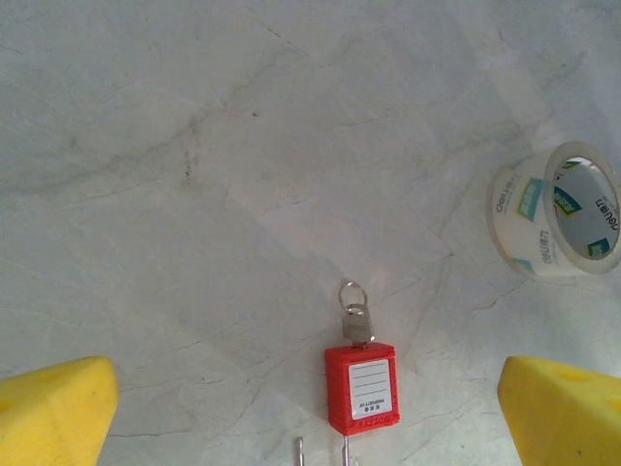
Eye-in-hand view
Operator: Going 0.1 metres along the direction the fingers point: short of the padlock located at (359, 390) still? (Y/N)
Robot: N
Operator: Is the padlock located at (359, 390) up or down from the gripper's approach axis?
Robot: Go down.
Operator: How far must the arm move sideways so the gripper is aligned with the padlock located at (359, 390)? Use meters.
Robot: Approximately 0.030 metres to the right.
